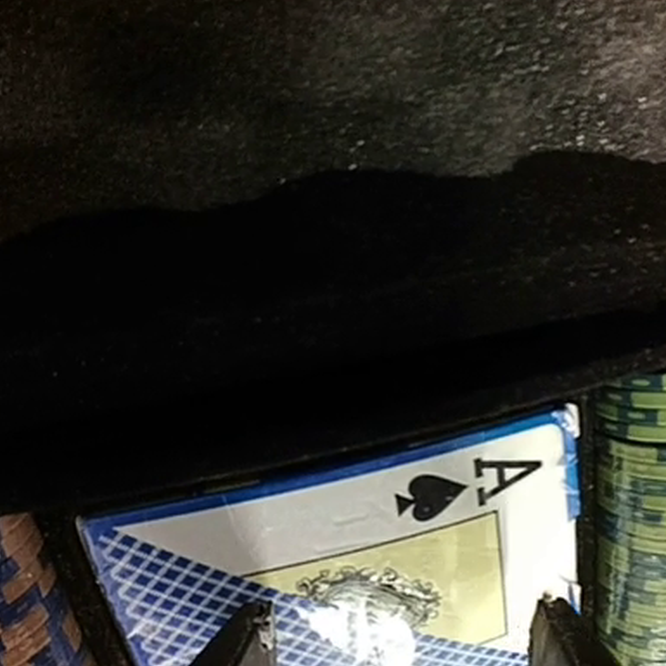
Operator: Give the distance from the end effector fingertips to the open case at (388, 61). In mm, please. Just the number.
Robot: 88
